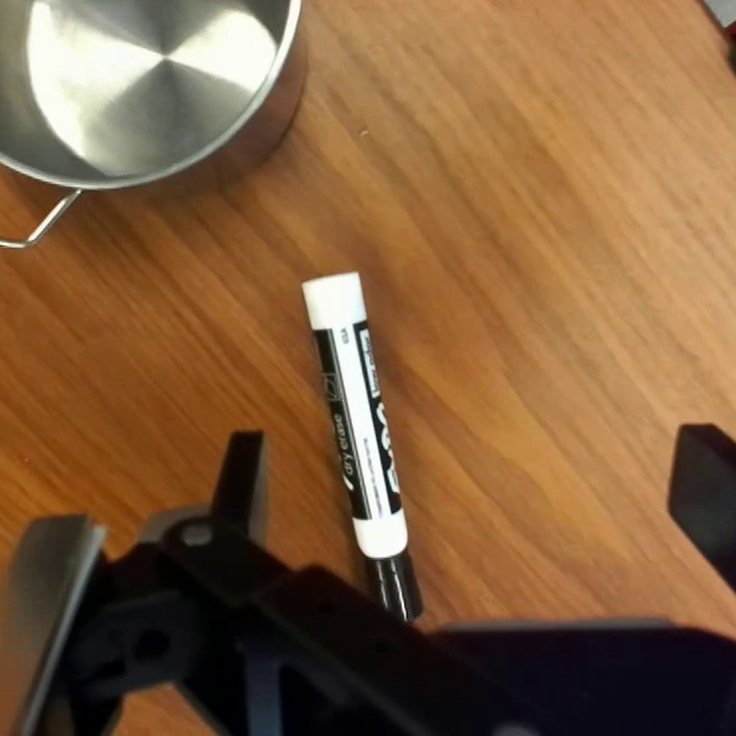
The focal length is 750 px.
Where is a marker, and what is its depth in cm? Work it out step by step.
Pixel: (336, 304)
Edges: (339, 455), (391, 444)
Apparent span = √((391 - 339)² + (455 - 444)²) = 53 px
Actual span ≈ 1.7 cm
Depth = focal length · actual span / apparent span = 750 · 1.7 / 53 = 24.1 cm
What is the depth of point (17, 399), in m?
0.263
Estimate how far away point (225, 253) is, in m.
0.252
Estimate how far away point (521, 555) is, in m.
0.264
